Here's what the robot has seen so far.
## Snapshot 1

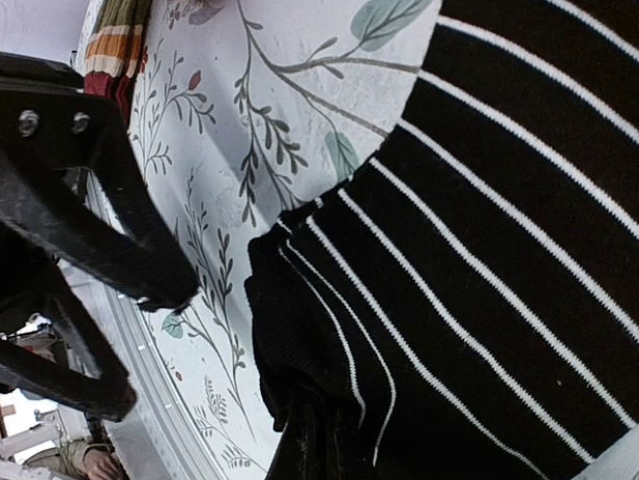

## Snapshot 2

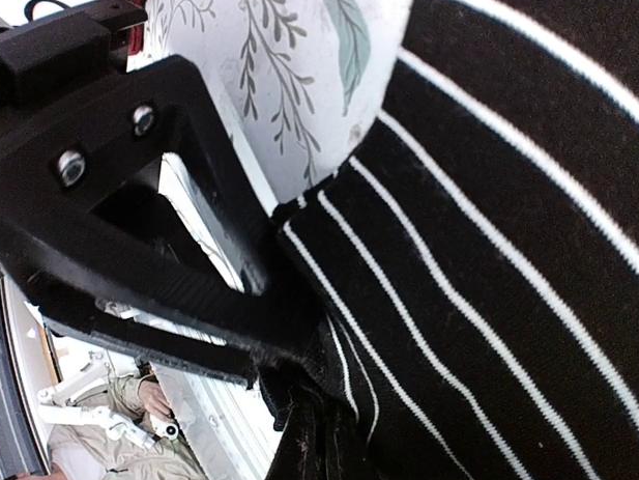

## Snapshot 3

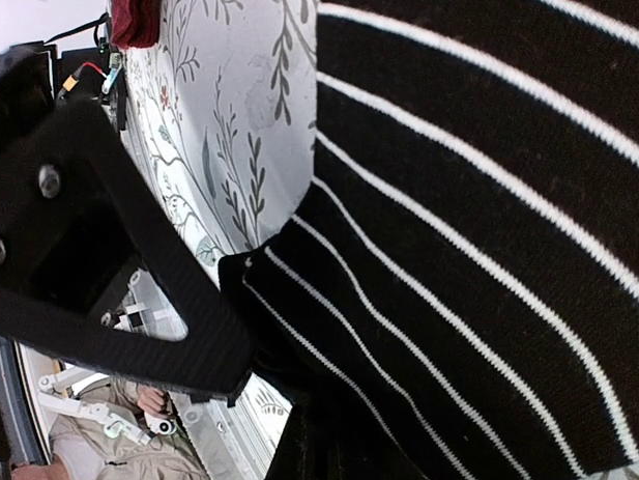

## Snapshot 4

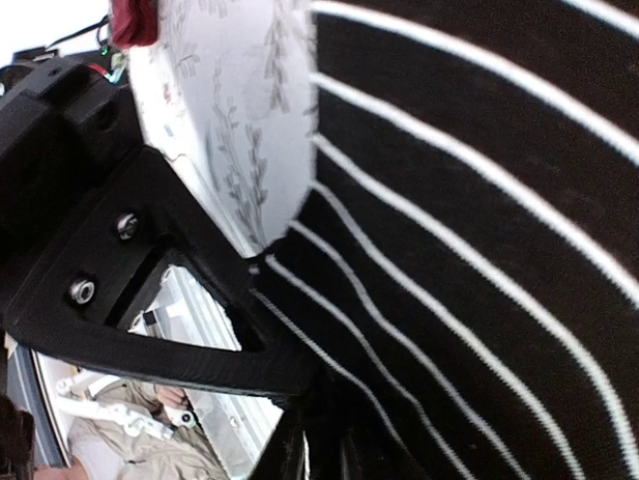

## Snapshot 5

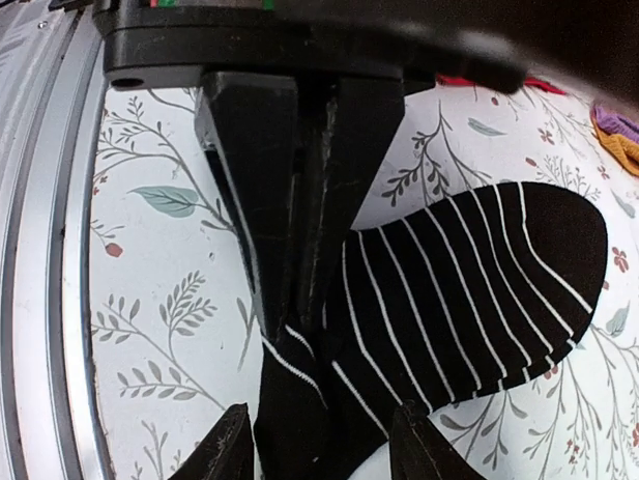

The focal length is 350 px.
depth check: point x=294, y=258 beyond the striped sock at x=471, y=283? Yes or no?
No
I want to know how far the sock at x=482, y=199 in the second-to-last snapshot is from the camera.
~1.8 inches
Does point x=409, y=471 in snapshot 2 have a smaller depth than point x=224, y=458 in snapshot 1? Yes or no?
Yes
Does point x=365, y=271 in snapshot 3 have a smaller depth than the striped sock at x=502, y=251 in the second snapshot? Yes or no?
No
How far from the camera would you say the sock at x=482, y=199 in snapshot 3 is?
~1.9 inches
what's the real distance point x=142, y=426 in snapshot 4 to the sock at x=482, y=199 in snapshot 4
~44.3 inches
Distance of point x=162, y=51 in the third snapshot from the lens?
~6.6 inches
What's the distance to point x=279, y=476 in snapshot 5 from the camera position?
~3.7 inches
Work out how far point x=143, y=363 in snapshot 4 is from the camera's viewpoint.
~2.7 inches
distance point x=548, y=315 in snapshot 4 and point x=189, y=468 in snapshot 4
~41.7 inches
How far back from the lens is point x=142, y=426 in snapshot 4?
~33.7 inches
